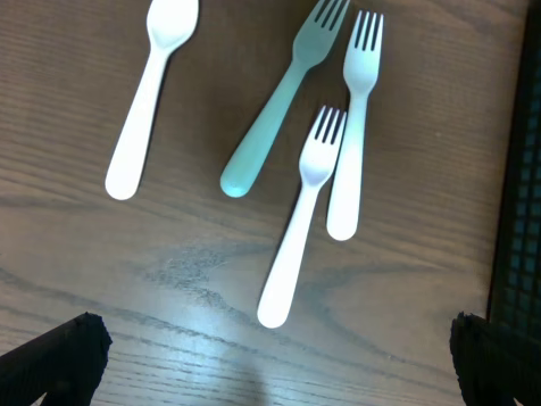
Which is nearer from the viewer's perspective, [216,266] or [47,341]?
[47,341]

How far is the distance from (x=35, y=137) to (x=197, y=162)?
11.3 cm

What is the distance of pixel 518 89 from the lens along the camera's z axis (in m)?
0.274

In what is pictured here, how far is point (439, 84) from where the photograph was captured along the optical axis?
273 mm

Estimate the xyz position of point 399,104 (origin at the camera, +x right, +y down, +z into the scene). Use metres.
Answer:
(0.096, -0.073, 0.272)

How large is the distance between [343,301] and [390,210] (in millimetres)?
75

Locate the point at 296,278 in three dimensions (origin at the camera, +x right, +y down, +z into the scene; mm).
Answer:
(19, 54, 267)

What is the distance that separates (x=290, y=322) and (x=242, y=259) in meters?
0.058

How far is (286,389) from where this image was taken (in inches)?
10.62

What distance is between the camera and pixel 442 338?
0.903ft

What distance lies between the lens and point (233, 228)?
0.266m

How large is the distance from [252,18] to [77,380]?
25.2 centimetres

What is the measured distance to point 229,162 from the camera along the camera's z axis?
10.43 inches

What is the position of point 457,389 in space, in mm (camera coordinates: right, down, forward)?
(143, 142, 277)

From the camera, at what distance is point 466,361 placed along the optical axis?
8.7 centimetres

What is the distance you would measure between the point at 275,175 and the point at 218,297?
0.317 ft

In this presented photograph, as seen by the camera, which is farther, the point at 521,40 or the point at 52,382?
the point at 521,40

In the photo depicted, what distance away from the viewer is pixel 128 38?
0.261 m

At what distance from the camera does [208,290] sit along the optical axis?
0.266 metres

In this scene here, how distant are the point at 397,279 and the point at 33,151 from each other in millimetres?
276

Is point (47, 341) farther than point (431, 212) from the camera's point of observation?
No
